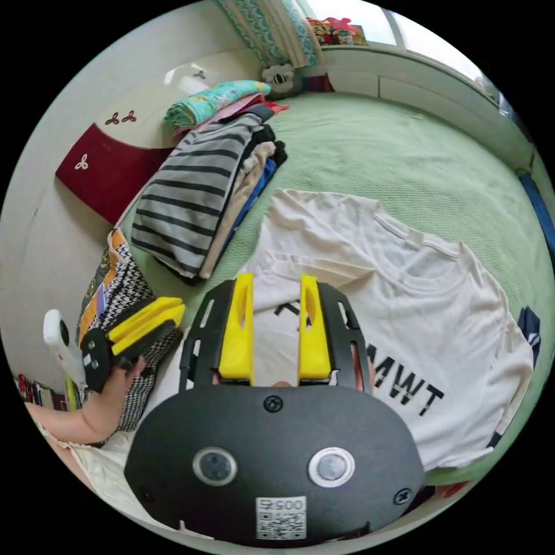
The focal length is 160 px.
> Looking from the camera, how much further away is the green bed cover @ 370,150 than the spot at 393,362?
136 mm
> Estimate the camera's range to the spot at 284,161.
349 mm
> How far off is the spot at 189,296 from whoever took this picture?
318 mm
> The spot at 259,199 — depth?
326 mm
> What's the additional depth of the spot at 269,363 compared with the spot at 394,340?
42 mm
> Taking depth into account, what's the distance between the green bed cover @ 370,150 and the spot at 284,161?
233 mm
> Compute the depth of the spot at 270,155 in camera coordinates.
292 mm
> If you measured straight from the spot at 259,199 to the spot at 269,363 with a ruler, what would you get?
317 mm
